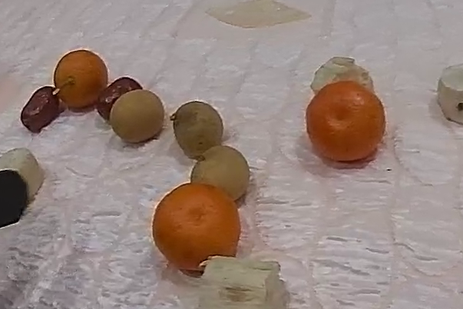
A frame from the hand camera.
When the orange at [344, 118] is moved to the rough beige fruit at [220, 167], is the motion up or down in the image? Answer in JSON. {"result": "down"}
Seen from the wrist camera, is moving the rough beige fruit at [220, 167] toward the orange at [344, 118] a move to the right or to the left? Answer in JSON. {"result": "right"}
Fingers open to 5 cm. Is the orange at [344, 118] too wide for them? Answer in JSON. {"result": false}
